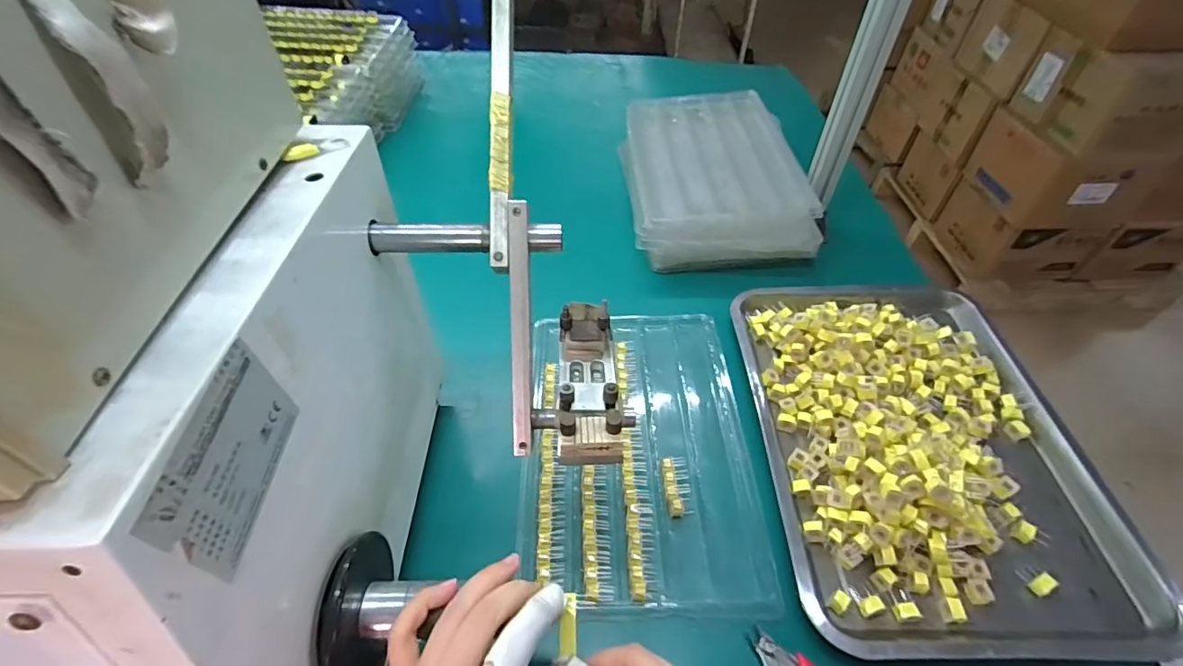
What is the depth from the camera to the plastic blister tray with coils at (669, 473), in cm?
51.1
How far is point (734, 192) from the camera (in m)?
0.70
